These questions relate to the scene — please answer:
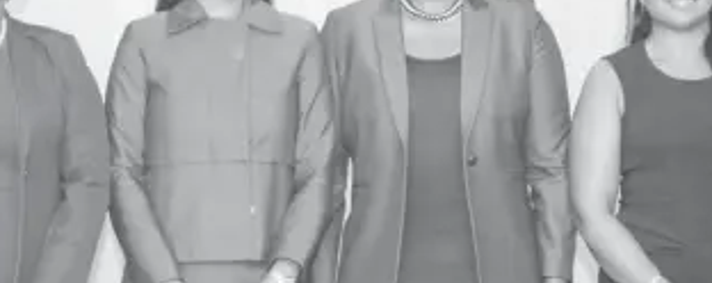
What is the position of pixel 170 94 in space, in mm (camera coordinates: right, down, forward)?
(-400, -101, 3226)

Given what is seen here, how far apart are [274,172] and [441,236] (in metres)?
0.38

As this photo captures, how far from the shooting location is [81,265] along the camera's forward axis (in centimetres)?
311

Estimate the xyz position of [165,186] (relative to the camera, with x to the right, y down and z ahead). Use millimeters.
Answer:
(-407, 95, 3204)

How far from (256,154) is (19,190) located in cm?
51

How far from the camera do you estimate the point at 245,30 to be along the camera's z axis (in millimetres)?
3293

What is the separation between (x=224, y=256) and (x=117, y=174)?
0.29 meters

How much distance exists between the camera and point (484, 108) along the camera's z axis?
3272 mm

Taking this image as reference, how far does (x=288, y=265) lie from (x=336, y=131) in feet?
1.11

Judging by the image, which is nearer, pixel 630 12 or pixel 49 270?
pixel 49 270

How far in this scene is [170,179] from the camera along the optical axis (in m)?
3.20

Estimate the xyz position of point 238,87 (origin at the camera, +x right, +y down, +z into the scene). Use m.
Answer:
(-0.25, -0.12, 3.23)

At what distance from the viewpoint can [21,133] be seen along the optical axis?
312 cm

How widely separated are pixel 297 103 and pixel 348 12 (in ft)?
0.89

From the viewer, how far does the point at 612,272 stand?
3359mm

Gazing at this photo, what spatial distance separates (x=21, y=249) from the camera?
310cm

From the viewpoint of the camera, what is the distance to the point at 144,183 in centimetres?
324

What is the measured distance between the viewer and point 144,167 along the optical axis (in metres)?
3.25

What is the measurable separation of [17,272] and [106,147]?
1.07ft
